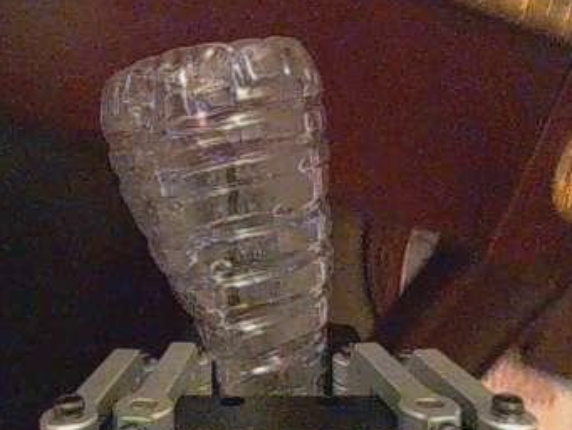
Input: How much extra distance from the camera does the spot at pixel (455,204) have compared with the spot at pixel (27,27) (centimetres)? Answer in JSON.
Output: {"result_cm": 6.8}
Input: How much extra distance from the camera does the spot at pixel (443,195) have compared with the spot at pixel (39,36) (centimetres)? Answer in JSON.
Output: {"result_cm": 6.3}
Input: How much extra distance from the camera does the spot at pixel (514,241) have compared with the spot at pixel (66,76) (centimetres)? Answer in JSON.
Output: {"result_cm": 7.2}
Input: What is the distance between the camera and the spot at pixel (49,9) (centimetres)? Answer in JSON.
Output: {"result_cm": 25.9}
